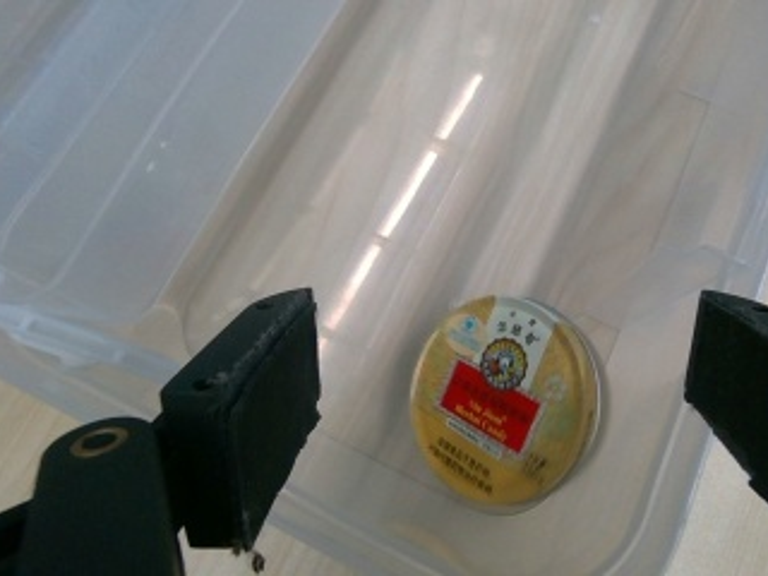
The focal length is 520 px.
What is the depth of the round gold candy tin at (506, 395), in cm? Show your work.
True size ≈ 7.3 cm
Edge pixels: (433, 469), (574, 328)
Size in pixels = sqrt((574 - 433)^2 + (469 - 328)^2) = 199 px
Distance = focal length * true size / size in pixels = 520 * 7.3 / 199 = 19.1 cm
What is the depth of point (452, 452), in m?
0.19
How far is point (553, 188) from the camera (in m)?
0.24
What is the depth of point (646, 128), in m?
0.25
